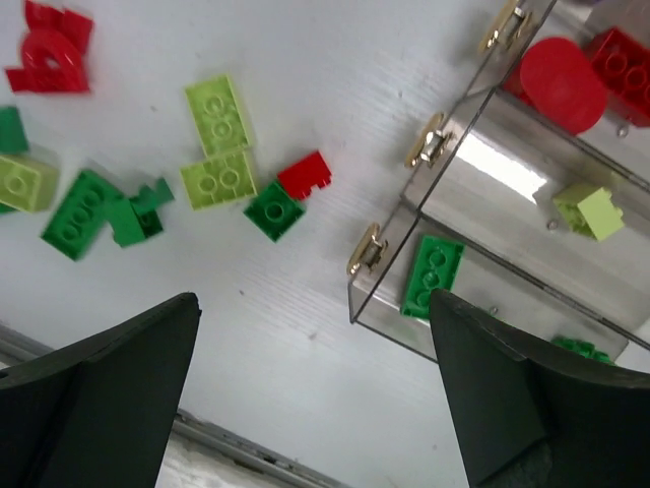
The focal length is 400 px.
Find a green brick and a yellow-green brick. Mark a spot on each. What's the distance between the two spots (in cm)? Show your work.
Green brick: at (437, 263), depth ≈ 29.5 cm
Yellow-green brick: at (27, 182), depth ≈ 27.5 cm
Offset across the image ≈ 29.4 cm
Depth offset = 29.5 − 27.5 = 2.0 cm
Distance = √(offset across the image² + depth offset²) = √(29.4² + 2.0²) = 29.5 cm
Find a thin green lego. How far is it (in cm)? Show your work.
Position in the image: (217, 180)
Edge pixels: (185, 188), (249, 172)
Size in the image = √((249 − 185)² + (188 − 172)²) = 66 px
True size ≈ 4.6 cm
Distance = focal length × true size / size in the image = 400 × 4.6 / 66 = 27.9 cm
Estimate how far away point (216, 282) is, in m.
0.31
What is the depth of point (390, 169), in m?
0.29
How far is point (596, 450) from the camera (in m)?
0.06
